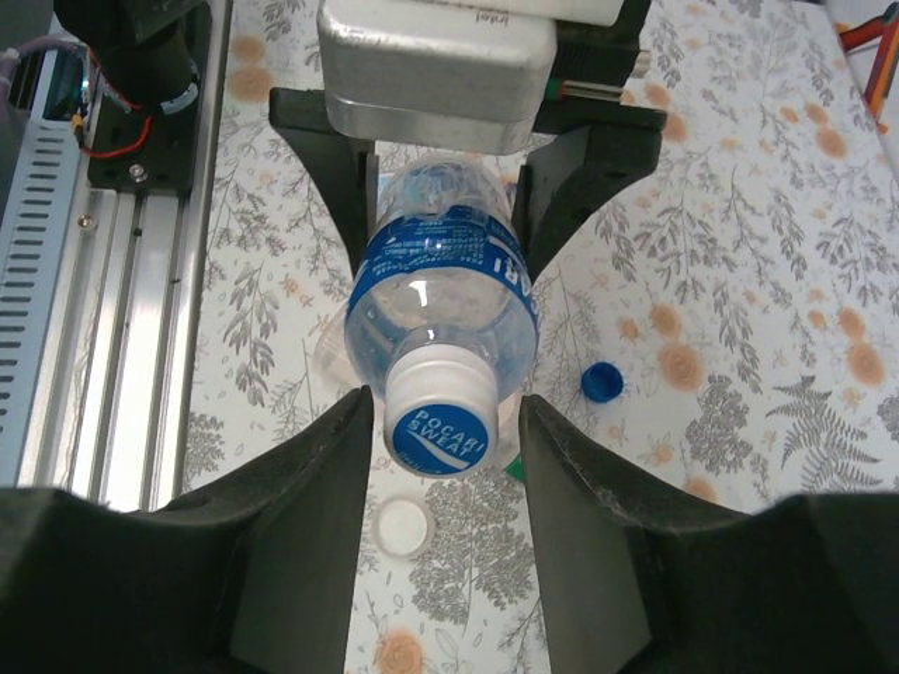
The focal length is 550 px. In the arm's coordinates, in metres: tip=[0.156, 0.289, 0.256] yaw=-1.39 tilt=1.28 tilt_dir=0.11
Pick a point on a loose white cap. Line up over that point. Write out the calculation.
Loose white cap: pixel (408, 528)
Where the gripper would land: (445, 405)
Gap right in the picture ~ 0.028 m (measured parallel to the ground, though from here the point appears left of the landing spot)
Gap up in the picture ~ -0.016 m
Picture right, in the arm's axes = (cos(yaw), sin(yaw)) = (cos(-1.39), sin(-1.39)) = (0.180, -0.984)
Picture up, in the arm's axes = (-sin(yaw), cos(yaw)) = (0.984, 0.180)
Move = gap right * picture right + gap up * picture up = 0.028 * (0.180, -0.984) + (-0.016) * (0.984, 0.180) = (-0.011, -0.030) m
Target = tip + move = (0.156, 0.289) + (-0.011, -0.030) = (0.145, 0.259) m
Length of the move = sqrt((-0.011)**2 + (-0.030)**2) = 0.032 m
Lined up to begin with (within 0.02 m)? 0.032 >= 0.02, so no
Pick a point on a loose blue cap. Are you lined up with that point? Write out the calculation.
Loose blue cap: pixel (601, 381)
Where the gripper would land: (445, 405)
Gap right in the picture ~ 0.177 m
Gap up in the picture ~ 0.097 m
Picture right, in the arm's axes = (cos(yaw), sin(yaw)) = (cos(-1.39), sin(-1.39)) = (0.180, -0.984)
Picture up, in the arm's axes = (-sin(yaw), cos(yaw)) = (0.984, 0.180)
Move = gap right * picture right + gap up * picture up = 0.177 * (0.180, -0.984) + 0.097 * (0.984, 0.180) = (0.127, -0.157) m
Target = tip + move = (0.156, 0.289) + (0.127, -0.157) = (0.283, 0.132) m
Length of the move = sqrt(0.127**2 + (-0.157)**2) = 0.202 m
Lined up (within 0.02 m)? 0.202 >= 0.02, so no
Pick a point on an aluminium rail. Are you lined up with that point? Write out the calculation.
Aluminium rail: pixel (84, 351)
Where the gripper would land: (445, 405)
Gap right in the picture ~ -0.194 m
Gap up in the picture ~ 0.091 m
Picture right, in the arm's axes = (cos(yaw), sin(yaw)) = (cos(-1.39), sin(-1.39)) = (0.180, -0.984)
Picture up, in the arm's axes = (-sin(yaw), cos(yaw)) = (0.984, 0.180)
Move = gap right * picture right + gap up * picture up = -0.194 * (0.180, -0.984) + 0.091 * (0.984, 0.180) = (0.055, 0.207) m
Target = tip + move = (0.156, 0.289) + (0.055, 0.207) = (0.211, 0.496) m
Length of the move = sqrt(0.055**2 + 0.207**2) = 0.214 m
Lined up (within 0.02 m)? 0.214 >= 0.02, so no
